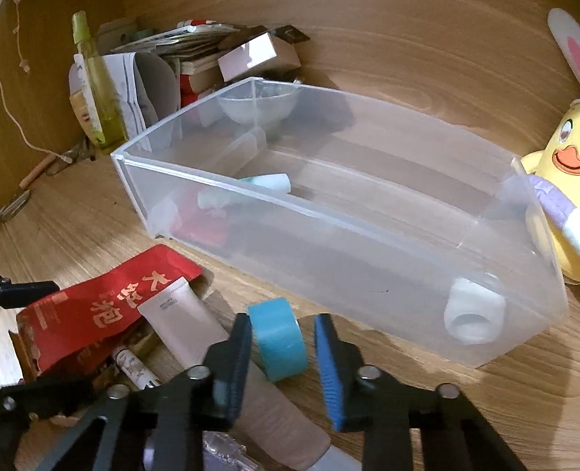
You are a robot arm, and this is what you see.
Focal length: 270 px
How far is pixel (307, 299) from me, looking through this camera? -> 15.6 cm
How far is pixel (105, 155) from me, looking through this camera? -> 30.2 cm
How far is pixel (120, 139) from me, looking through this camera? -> 30.8 cm
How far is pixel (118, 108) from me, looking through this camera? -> 27.2 cm
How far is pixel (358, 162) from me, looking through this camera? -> 24.5 cm
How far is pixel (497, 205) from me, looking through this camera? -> 17.9 cm
